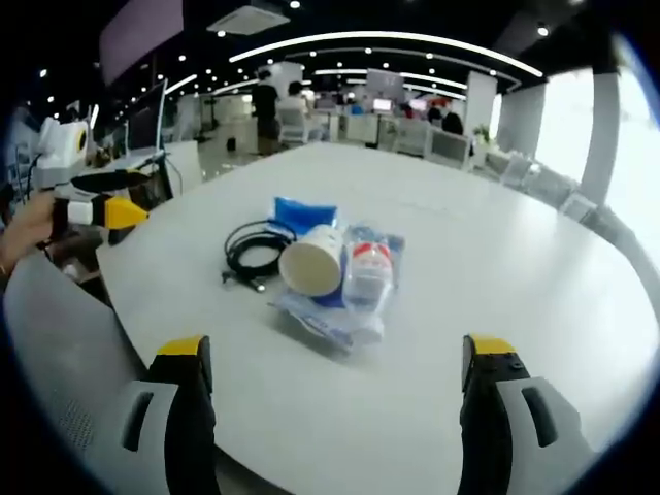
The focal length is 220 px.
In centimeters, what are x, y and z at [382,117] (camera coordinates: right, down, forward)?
(71.5, -189.8, 284.2)

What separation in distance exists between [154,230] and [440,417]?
0.598 meters

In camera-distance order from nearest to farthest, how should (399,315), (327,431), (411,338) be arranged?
(327,431) → (411,338) → (399,315)

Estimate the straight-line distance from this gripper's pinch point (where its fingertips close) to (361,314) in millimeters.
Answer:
87

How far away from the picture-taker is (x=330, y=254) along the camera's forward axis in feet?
0.748

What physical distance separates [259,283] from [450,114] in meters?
2.341

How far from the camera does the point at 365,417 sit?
0.149 meters

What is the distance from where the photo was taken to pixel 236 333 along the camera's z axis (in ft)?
0.703

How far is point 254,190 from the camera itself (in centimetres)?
54.7

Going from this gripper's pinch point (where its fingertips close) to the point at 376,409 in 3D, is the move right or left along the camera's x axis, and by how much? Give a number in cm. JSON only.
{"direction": "right", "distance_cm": 2.7}

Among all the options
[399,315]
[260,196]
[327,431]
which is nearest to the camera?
[327,431]

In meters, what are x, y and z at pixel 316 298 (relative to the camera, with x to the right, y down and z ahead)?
(-0.022, 0.066, 0.257)

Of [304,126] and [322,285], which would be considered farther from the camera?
[304,126]

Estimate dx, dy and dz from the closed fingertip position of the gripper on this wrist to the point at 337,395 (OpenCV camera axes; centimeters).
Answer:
(-0.8, 8.6, 4.0)

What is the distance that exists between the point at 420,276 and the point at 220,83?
6081mm

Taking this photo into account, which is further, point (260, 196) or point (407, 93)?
point (407, 93)

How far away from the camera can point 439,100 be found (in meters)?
4.249

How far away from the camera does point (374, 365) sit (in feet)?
0.638

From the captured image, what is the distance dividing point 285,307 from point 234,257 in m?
0.131

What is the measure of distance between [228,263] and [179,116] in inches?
215.31

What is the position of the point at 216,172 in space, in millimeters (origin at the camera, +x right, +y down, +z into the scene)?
(-1921, -1146, 3050)

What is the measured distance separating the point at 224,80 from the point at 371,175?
568.4cm

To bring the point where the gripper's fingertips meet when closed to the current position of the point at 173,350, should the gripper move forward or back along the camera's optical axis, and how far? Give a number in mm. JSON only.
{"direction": "back", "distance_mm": 54}

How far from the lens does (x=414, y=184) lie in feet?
2.102

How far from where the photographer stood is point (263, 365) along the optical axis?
0.614 ft

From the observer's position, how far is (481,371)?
61 millimetres

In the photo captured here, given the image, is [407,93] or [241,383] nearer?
[241,383]
